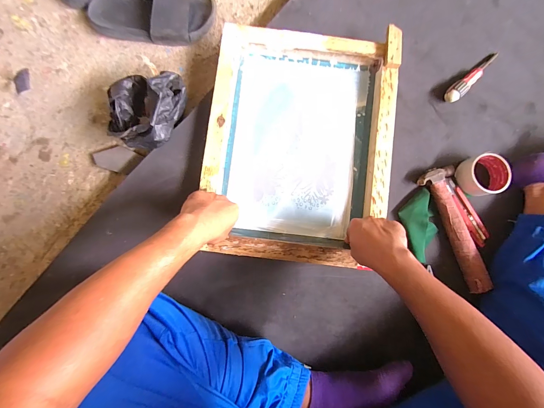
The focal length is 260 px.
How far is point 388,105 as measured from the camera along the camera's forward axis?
0.529 meters

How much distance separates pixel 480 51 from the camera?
574 millimetres

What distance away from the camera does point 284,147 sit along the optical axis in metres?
0.567

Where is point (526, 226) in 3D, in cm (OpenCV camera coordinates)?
(48.6, 4.2, 49.1)

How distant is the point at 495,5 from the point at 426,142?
0.372m

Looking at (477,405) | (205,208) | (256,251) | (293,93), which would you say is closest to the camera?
(477,405)

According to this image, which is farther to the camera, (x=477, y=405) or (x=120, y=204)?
(x=120, y=204)

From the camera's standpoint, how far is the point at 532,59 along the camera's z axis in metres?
0.564

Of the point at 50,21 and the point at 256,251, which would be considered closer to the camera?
the point at 256,251

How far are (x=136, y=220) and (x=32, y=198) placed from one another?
0.807 ft

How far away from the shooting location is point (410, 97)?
1.869 ft

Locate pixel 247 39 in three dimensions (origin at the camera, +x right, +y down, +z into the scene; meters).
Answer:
(-0.051, -0.351, 0.553)

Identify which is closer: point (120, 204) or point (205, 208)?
point (205, 208)

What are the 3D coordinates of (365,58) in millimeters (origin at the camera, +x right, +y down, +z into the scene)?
(199, -308, 546)

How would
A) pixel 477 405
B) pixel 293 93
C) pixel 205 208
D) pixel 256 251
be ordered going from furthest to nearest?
pixel 293 93
pixel 256 251
pixel 205 208
pixel 477 405

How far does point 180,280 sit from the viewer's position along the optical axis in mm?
532

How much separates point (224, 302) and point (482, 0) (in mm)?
887

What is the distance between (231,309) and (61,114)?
572mm

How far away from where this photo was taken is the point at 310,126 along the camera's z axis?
1.881ft

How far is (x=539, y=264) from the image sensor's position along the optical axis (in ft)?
1.475

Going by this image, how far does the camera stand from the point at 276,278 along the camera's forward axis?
21.26 inches

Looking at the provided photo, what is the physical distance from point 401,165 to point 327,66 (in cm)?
27.3

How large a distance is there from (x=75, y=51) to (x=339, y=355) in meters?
0.871
